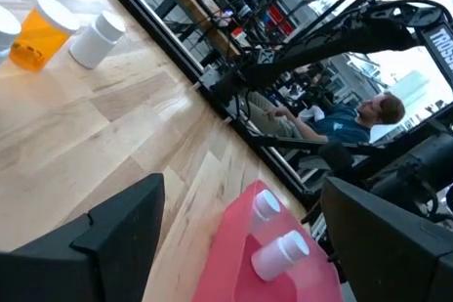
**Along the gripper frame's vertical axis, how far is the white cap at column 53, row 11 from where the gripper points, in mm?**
67 mm up.

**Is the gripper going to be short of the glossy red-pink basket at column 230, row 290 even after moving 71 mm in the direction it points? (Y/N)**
Y.

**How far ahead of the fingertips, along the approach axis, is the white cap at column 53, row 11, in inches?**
9.3 in.

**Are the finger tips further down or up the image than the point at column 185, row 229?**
Up.

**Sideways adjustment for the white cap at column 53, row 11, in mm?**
174 mm left.

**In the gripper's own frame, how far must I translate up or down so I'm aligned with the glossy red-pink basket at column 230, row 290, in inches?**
5.7 in down.

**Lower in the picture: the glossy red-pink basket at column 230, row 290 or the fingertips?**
The glossy red-pink basket at column 230, row 290.

